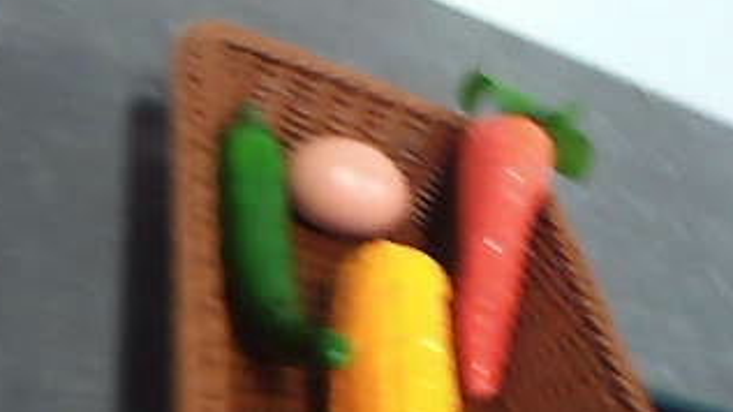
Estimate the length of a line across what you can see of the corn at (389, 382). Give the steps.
Physical size ≈ 4.7 cm
Edge pixels: (330, 385), (460, 380)
Size in pixels = √((460 - 330)² + (385 - 380)²) = 130 px
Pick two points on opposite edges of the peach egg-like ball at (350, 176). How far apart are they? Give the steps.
Physical size ≈ 4.4 cm
Edge pixels: (350, 140), (350, 237)
Size in pixels = 237 - 140 = 97 px
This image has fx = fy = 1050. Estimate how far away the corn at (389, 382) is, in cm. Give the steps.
Depth = focal length × physical size / size in pixels = 1050 × 4.7 / 130 = 38.0 cm
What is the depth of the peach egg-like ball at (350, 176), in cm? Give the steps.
Depth = focal length × physical size / size in pixels = 1050 × 4.4 / 97 = 47.6 cm
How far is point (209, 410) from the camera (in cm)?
29.5
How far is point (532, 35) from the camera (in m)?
0.87
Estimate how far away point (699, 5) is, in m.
0.88
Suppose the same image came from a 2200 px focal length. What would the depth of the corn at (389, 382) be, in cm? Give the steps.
Depth = focal length × physical size / size in pixels = 2200 × 4.7 / 130 = 79.5 cm
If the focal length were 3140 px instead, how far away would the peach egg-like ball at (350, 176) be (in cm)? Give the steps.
Depth = focal length × physical size / size in pixels = 3140 × 4.4 / 97 = 142.4 cm
